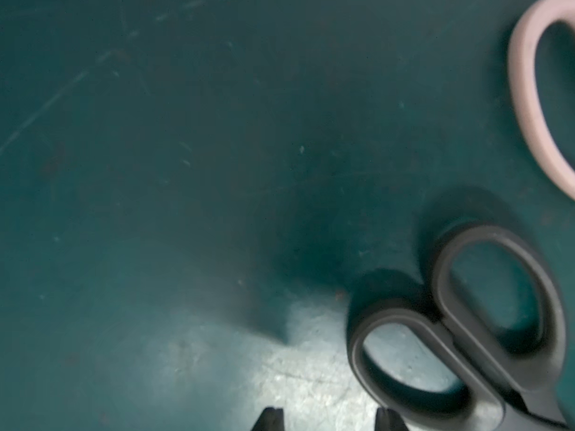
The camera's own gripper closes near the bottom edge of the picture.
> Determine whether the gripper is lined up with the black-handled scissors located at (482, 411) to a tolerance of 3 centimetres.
No
